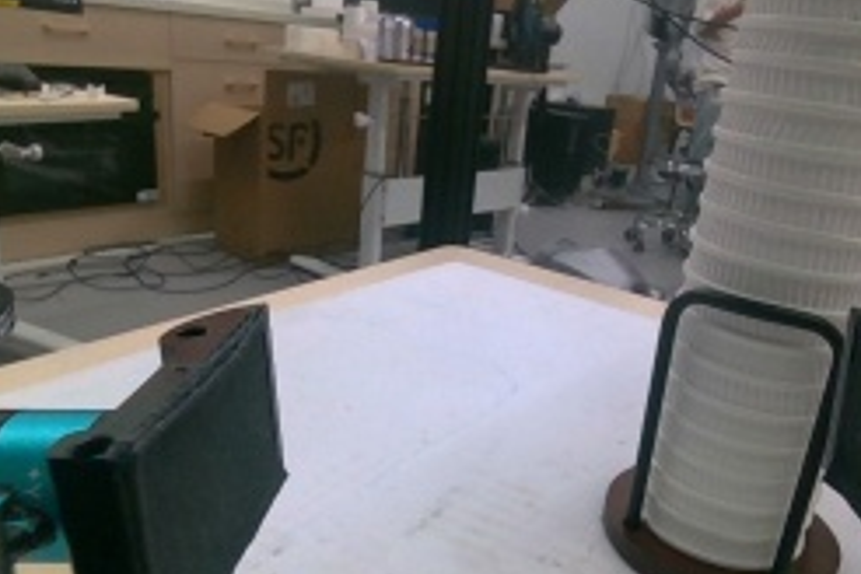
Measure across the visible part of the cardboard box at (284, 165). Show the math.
Real size ≈ 60.5 cm
Edges: (272, 71), (296, 251)
Size in the image = sqrt((296 - 272)^2 + (251 - 71)^2) = 182 px
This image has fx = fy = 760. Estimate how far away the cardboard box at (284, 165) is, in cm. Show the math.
Depth = focal length * real size / size in the image = 760 * 60.5 / 182 = 252.6 cm
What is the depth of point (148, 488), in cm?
6.6
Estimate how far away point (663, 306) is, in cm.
69.6
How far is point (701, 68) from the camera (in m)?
3.851
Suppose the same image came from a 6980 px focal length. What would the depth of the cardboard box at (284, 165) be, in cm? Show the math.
Depth = focal length * real size / size in the image = 6980 * 60.5 / 182 = 2320.3 cm
